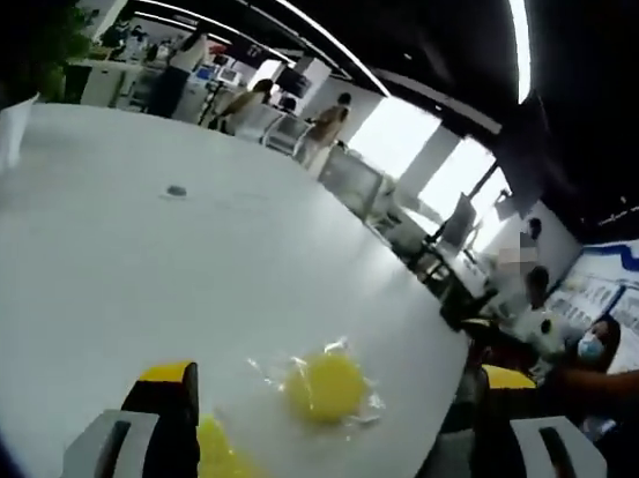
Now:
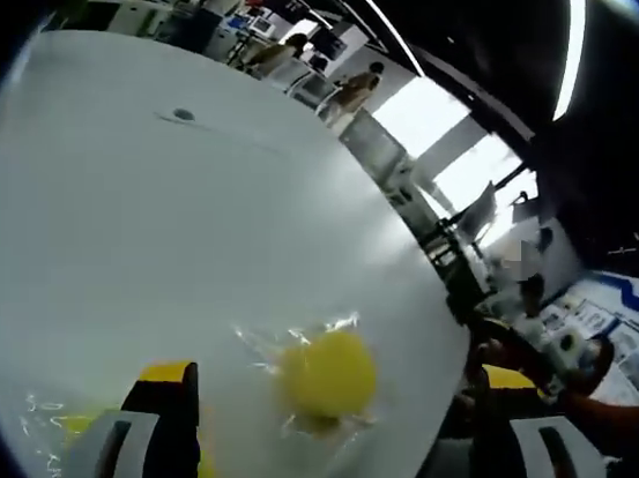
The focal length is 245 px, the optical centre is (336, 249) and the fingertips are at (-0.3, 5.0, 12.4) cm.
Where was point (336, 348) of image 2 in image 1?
[326, 364]
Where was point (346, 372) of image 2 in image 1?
[336, 381]
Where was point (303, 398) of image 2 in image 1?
[304, 405]
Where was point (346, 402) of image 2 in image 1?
[341, 406]
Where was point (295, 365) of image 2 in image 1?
[295, 380]
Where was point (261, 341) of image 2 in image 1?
[269, 368]
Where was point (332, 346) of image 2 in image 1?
[323, 364]
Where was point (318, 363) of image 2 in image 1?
[313, 377]
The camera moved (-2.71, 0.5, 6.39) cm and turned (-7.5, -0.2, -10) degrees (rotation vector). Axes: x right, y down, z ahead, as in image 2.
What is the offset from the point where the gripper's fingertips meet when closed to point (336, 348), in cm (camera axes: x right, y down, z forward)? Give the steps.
In image 1: (326, 364)
Lens distortion: too large to triangulate
Depth by eye: about 18.5 cm
Right of the camera: about 0.0 cm
Down from the camera: about 7.9 cm
From the fingertips = (right, down, depth) - fingertips = (0.0, 7.9, 18.5) - (-0.3, 5.0, 12.4) = (0.3, 2.9, 6.1) cm
Is that point where the fingertips would close? no
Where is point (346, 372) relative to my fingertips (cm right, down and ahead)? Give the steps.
In image 1: (336, 381)
Lens distortion: too large to triangulate
Depth by eye: about 17.5 cm
Right of the camera: about 0.7 cm
Down from the camera: about 9.7 cm
From the fingertips = (right, down, depth) - fingertips = (0.7, 9.7, 17.5) - (-0.3, 5.0, 12.4) = (1.0, 4.7, 5.1) cm
Is that point where the fingertips would close? no
